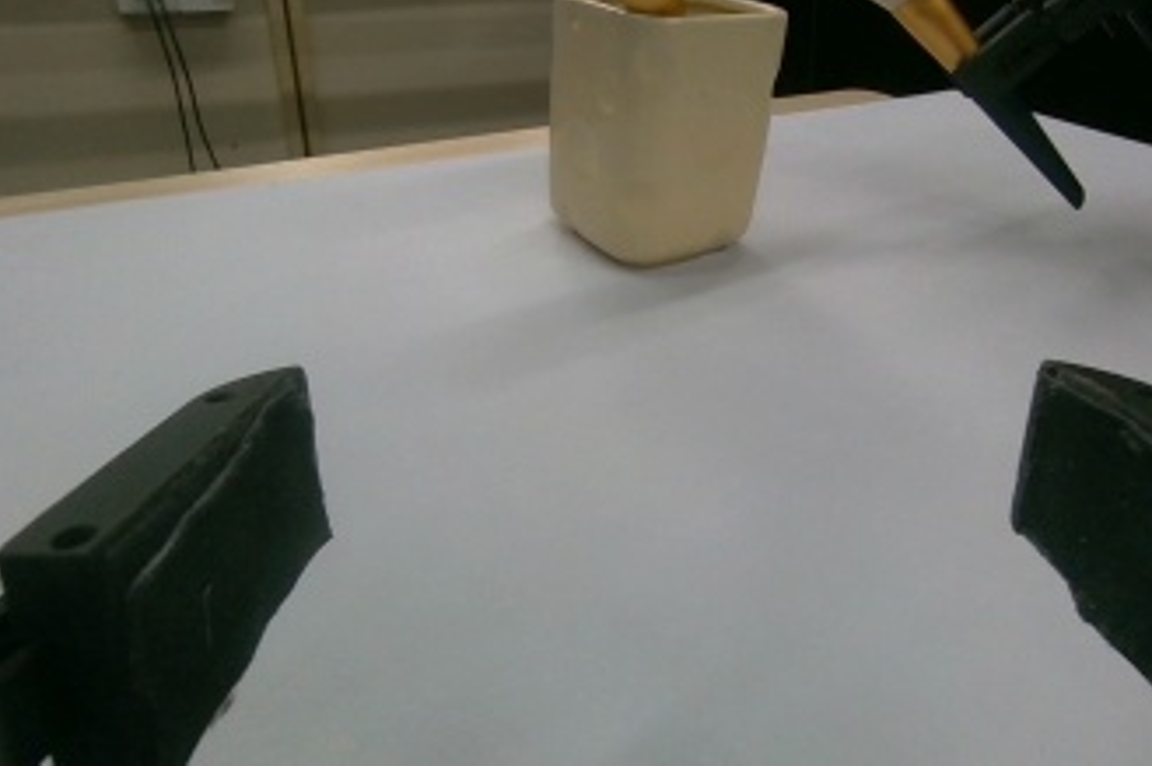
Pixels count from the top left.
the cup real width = 0.10m
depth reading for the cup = 0.30m
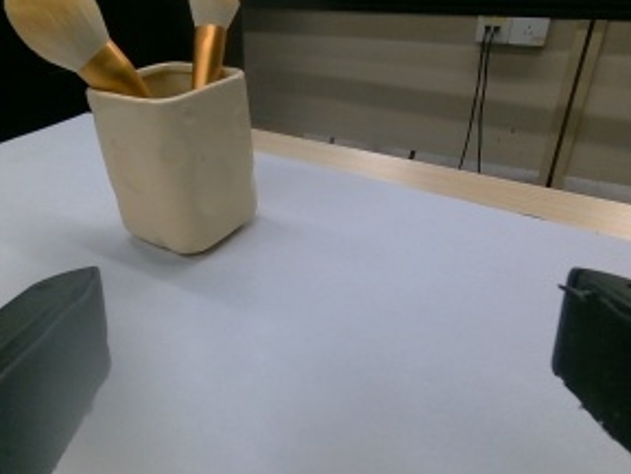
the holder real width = 0.10m
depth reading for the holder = 0.27m
